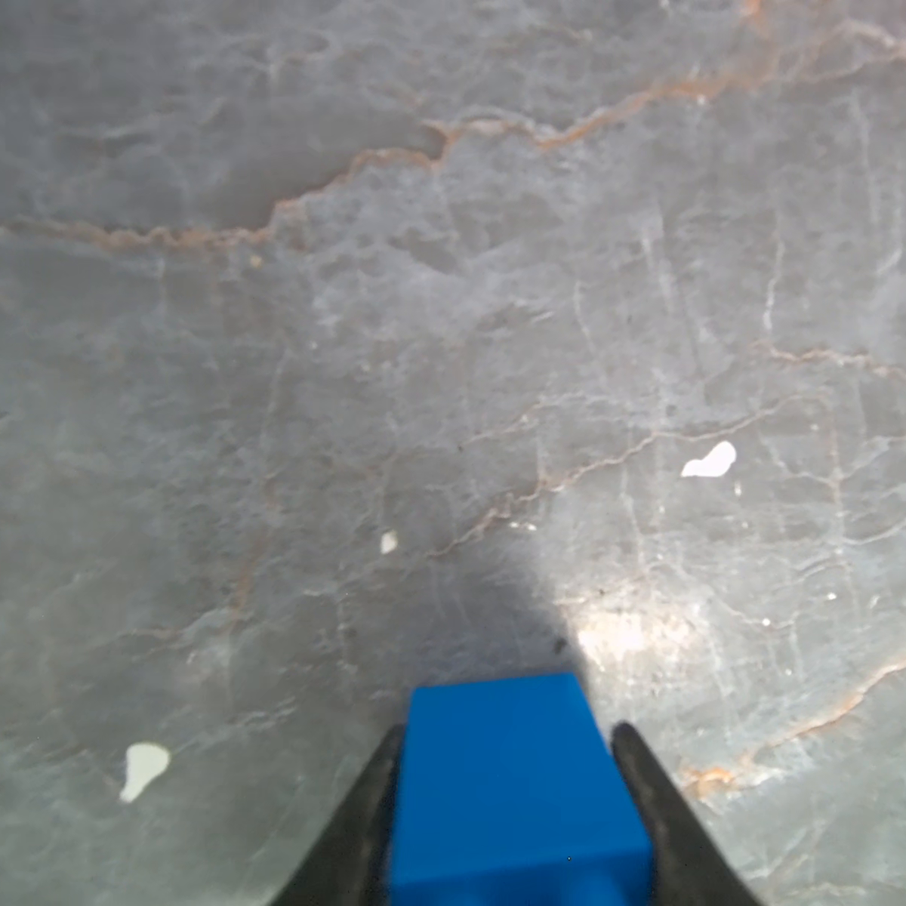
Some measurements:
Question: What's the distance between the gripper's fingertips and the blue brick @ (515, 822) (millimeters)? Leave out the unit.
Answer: 29

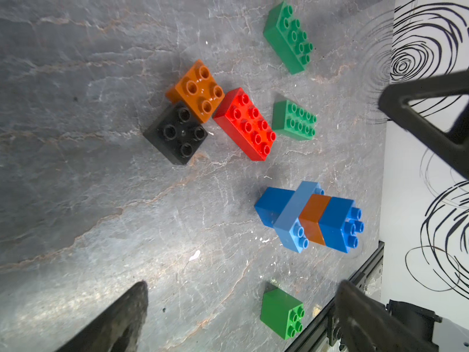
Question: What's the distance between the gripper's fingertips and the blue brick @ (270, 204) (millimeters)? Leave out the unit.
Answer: 127

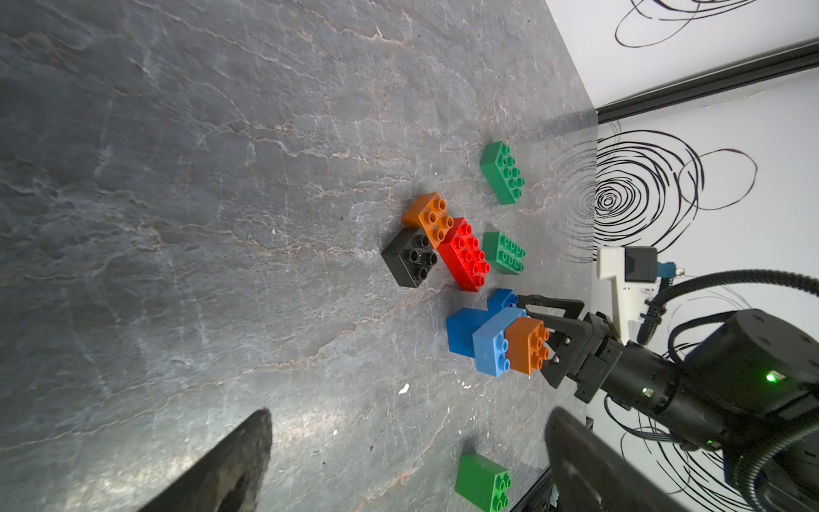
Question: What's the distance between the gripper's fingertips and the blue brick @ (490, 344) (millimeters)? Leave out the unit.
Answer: 145

